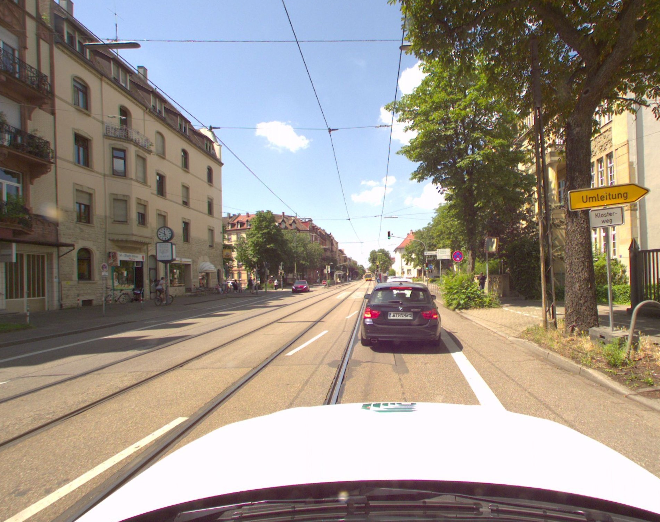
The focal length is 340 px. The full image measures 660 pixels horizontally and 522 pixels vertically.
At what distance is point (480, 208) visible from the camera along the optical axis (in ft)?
53.0

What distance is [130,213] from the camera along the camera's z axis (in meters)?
26.1

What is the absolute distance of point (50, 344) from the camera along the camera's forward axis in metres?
10.7

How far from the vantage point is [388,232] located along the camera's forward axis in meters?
36.5

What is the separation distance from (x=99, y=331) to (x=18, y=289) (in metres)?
9.51

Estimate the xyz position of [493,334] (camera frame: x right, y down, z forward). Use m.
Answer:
(4.48, 1.98, 8.53)

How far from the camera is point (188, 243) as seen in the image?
3559 centimetres

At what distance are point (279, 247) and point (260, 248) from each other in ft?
10.8

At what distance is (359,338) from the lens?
8480 mm

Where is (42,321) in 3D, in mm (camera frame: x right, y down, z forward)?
(-11988, 2603, 16583)

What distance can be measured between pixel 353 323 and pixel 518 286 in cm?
1110

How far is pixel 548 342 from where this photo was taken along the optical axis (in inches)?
244

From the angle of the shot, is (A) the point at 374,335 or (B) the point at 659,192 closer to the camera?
(A) the point at 374,335

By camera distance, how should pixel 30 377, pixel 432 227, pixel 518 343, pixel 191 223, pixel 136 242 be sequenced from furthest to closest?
pixel 432 227 > pixel 191 223 > pixel 136 242 > pixel 518 343 > pixel 30 377

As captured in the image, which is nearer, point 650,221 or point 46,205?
point 650,221

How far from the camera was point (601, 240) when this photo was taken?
61.1 feet

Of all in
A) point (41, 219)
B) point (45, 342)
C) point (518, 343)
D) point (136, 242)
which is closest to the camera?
point (518, 343)

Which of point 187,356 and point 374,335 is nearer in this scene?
point 374,335

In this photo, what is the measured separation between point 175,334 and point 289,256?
55462 millimetres

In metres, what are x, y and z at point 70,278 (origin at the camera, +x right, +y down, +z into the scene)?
(-14.82, 1.09, 22.57)

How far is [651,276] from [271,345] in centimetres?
1107

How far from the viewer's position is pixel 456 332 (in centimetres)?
887

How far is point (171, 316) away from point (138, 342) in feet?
30.2
